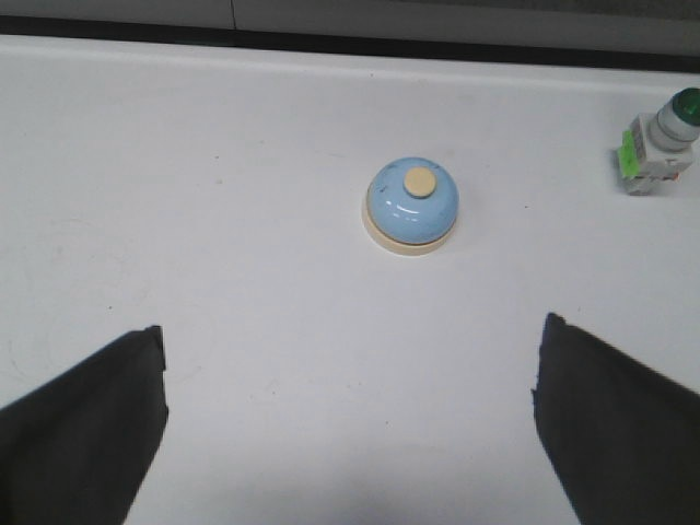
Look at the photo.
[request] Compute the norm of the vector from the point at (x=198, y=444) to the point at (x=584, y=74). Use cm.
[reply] It's about 37.6cm.
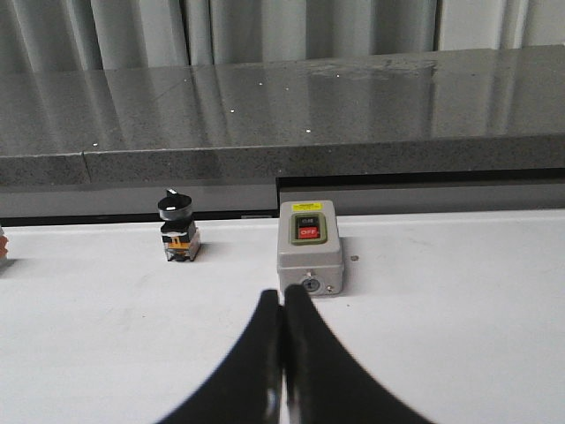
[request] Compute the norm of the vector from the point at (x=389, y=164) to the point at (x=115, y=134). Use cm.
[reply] It's about 34.8cm.
